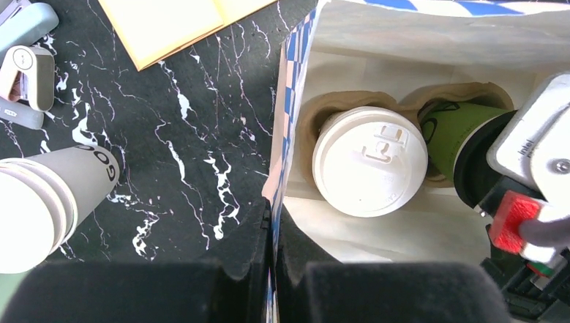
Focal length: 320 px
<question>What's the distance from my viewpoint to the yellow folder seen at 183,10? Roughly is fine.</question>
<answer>0.32 m.</answer>
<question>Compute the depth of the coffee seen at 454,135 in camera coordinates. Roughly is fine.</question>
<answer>0.27 m.</answer>
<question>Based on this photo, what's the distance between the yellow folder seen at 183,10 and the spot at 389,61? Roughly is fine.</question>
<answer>0.21 m.</answer>
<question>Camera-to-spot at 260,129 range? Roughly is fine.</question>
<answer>0.36 m.</answer>
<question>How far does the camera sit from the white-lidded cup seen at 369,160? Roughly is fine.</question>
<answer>0.25 m.</answer>
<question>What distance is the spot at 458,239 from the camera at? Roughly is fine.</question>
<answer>0.29 m.</answer>
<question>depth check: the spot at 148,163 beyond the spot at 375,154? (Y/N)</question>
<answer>Y.</answer>
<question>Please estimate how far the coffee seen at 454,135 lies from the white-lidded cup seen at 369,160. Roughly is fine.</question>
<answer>0.08 m.</answer>
